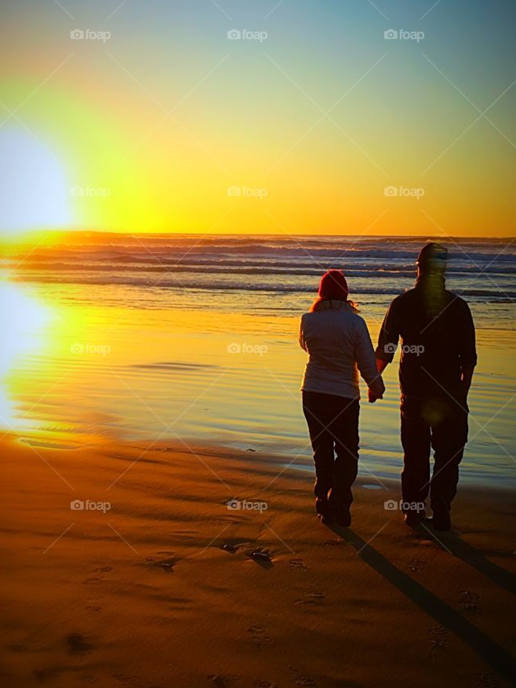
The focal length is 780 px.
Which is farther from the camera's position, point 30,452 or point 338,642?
point 30,452

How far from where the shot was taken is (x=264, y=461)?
7760 millimetres

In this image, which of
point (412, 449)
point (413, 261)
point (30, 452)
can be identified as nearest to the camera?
point (412, 449)

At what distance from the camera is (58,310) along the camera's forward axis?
67.3 ft

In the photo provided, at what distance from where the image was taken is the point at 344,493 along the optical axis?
6160 mm

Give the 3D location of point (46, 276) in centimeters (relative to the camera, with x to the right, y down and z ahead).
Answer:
(-914, -291, 3317)

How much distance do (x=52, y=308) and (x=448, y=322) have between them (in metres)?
16.3

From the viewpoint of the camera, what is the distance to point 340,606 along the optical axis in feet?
15.6

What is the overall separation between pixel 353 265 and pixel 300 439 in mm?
29030

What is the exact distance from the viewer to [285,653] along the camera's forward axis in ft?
13.9

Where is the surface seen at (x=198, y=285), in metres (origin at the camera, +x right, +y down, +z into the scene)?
(-2.17, -2.10, 27.92)

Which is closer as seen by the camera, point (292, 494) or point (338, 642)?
point (338, 642)

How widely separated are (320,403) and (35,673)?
10.3 ft

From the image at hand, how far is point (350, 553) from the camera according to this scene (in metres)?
5.57

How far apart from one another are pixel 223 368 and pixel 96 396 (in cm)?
255

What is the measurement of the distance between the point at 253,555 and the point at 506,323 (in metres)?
14.5

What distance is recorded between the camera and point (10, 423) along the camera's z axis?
9.05 metres

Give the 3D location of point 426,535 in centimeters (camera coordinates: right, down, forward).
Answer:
(126, 143, 596)

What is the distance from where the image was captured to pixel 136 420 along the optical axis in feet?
30.8

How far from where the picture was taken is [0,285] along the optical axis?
28.6 meters

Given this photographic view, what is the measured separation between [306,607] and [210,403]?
570cm

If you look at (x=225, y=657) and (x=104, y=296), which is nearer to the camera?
(x=225, y=657)

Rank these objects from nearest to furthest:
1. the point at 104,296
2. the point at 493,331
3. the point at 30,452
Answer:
the point at 30,452 < the point at 493,331 < the point at 104,296
